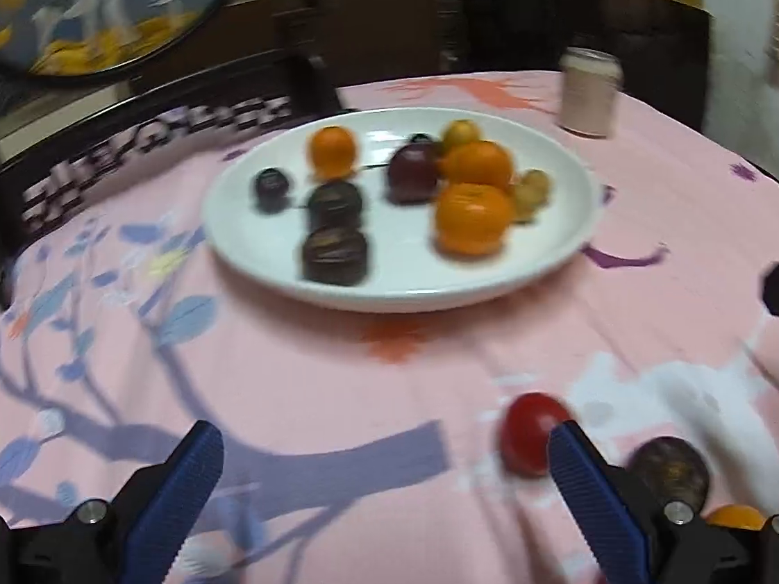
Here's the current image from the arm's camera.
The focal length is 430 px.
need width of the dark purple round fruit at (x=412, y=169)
3.4 cm or so.
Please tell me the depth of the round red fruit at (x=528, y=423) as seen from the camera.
Somewhere near 14.2 cm.
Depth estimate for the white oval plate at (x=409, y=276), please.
About 23.2 cm.
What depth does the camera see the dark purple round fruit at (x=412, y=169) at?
26.9 cm, roughly.
